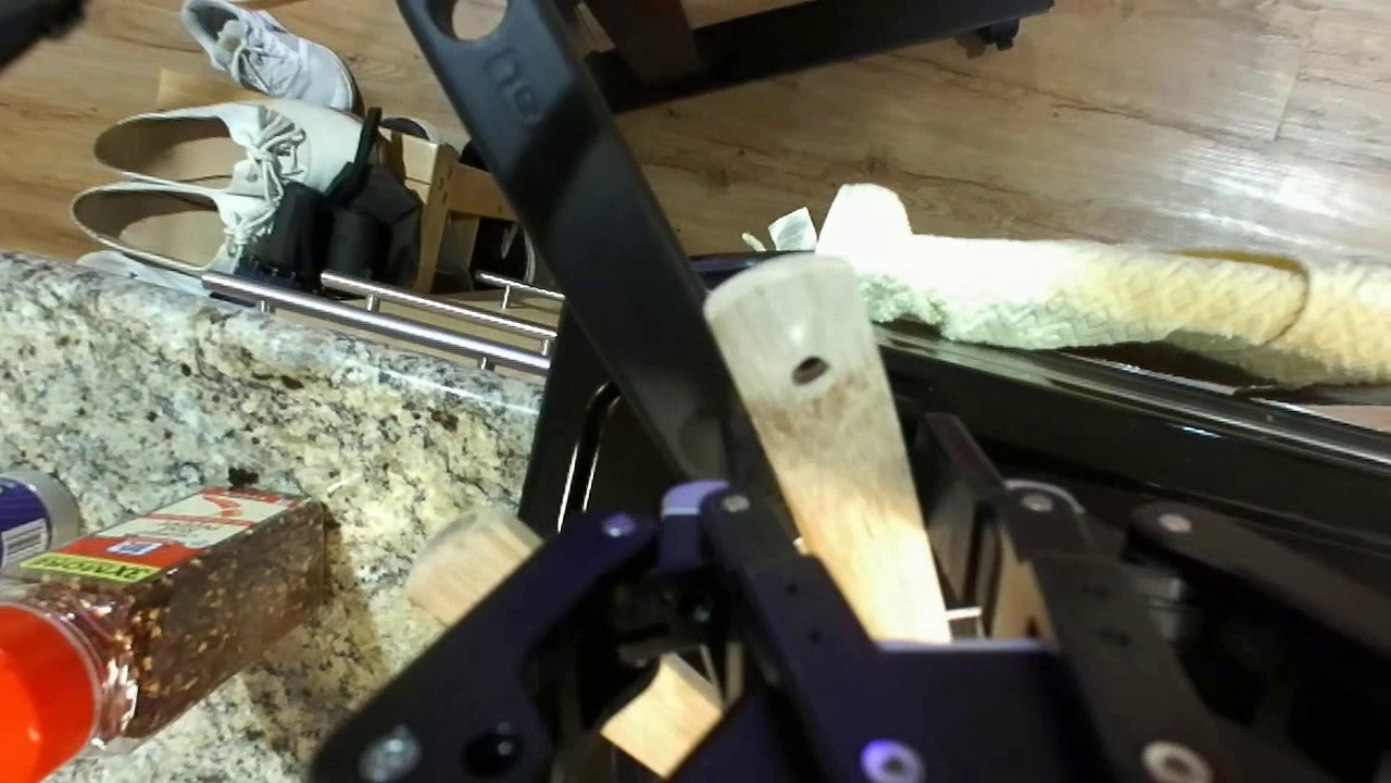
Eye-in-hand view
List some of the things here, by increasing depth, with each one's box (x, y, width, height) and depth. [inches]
- wooden utensil: [704, 256, 247, 387], 5.5 in
- red pepper flakes bottle: [0, 489, 327, 294], 9.7 in
- yellow towel: [817, 185, 574, 200], 12.8 in
- white purple bottle: [0, 469, 80, 99], 13.8 in
- metal shoe rack: [202, 272, 362, 105], 21.7 in
- white sneaker: [93, 99, 269, 108], 26.8 in
- white sneaker: [72, 182, 203, 94], 28.1 in
- white sneaker: [75, 250, 136, 47], 28.5 in
- white sneaker: [180, 0, 179, 111], 41.9 in

